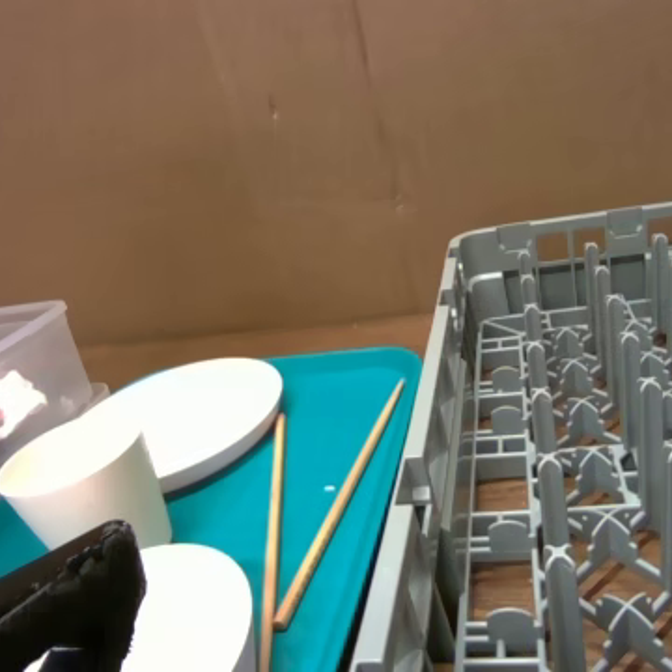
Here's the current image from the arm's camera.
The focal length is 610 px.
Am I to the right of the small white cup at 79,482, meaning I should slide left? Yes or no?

yes

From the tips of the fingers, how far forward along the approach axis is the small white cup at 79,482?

Approximately 17.9 centimeters.

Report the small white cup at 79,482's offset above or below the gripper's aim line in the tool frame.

12.9 centimeters down.

